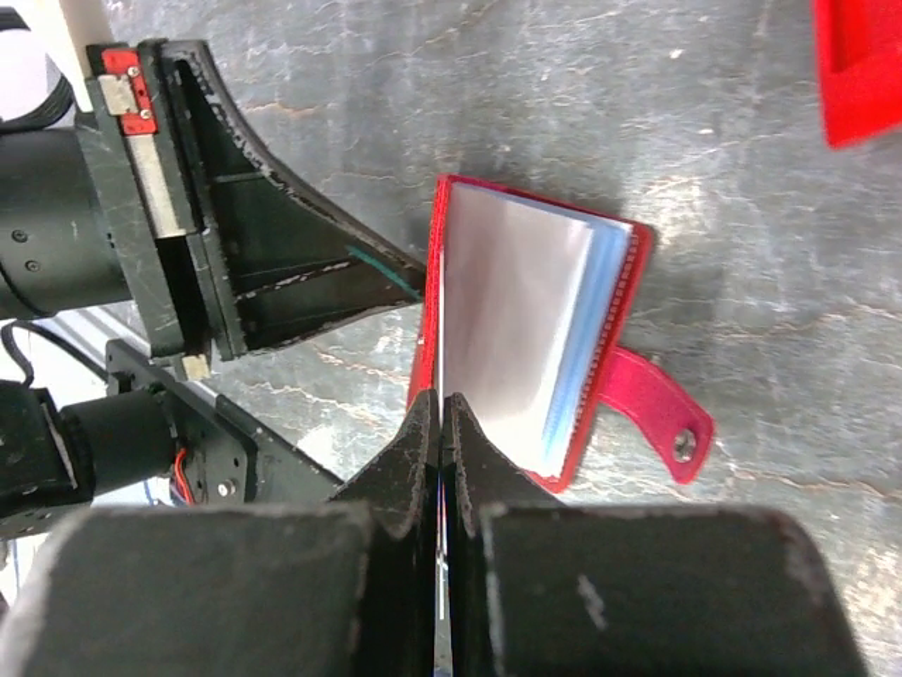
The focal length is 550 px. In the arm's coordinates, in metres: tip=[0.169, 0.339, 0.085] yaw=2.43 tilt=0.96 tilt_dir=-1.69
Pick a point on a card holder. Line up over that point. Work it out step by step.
Card holder: pixel (625, 381)
Going straight down, the gripper lands at: (549, 370)
Offset right in the image ≈ 0.025 m
Offset up in the image ≈ -0.002 m
Image right, in the arm's axes = (cos(yaw), sin(yaw)) = (cos(2.43), sin(2.43)) = (-0.757, 0.653)
Image up, in the arm's axes = (-sin(yaw), cos(yaw)) = (-0.653, -0.757)
Move = offset right × image right + offset up × image up = 0.025 × (-0.757, 0.653) + (-0.002) × (-0.653, -0.757) = (-0.018, 0.018) m
Target = tip + move = (0.169, 0.339) + (-0.018, 0.018) = (0.151, 0.357) m
Distance to move = √((-0.018)² + 0.018²) = 0.025 m
Lined up already (within 0.02 m)? 0.025 ≥ 0.02, so no
